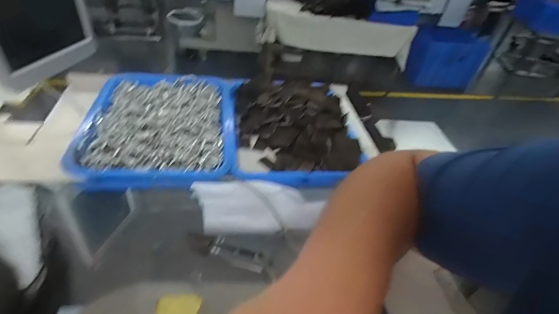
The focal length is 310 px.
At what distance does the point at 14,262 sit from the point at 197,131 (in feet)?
0.913

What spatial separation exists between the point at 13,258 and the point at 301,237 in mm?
281

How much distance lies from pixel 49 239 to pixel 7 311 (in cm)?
6.3

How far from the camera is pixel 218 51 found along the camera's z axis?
8.259 ft

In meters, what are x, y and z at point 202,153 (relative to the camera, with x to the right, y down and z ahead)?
(-0.116, -0.006, 0.470)

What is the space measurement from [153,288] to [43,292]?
0.097m

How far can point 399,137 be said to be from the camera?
1.091m

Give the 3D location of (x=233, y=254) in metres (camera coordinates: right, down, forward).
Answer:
(-0.052, 0.111, 0.357)

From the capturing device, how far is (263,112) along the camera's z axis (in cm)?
57.5

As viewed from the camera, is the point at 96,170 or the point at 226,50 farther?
the point at 226,50

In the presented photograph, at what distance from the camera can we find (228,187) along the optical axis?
16.48 inches

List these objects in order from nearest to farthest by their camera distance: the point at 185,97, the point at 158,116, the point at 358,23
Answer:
the point at 158,116 < the point at 185,97 < the point at 358,23

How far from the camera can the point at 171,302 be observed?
0.303 metres

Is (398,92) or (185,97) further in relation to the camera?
(398,92)

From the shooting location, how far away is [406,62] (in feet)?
7.041

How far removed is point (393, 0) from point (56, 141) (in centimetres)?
191.6

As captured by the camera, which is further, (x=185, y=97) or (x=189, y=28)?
(x=189, y=28)

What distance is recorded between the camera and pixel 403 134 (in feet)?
3.601

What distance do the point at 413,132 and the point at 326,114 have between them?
25.14 inches

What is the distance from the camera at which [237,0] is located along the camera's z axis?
2.115 meters

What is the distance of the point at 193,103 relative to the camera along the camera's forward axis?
565mm

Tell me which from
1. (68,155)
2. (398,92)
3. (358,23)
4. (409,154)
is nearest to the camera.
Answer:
(409,154)

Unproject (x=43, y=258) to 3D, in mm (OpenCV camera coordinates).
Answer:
(-213, 92, 283)
